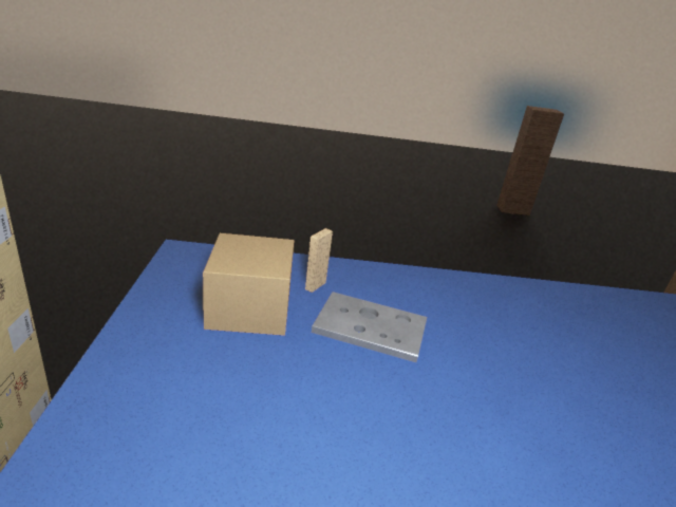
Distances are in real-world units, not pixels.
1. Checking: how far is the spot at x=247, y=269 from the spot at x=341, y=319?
12.6 cm.
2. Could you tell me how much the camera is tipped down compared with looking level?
28°.
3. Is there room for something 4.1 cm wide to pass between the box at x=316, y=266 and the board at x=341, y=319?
No.
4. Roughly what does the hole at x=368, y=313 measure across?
2.3 cm.
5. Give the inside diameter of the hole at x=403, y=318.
1.8 cm.
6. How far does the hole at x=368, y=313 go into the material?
0.7 cm.
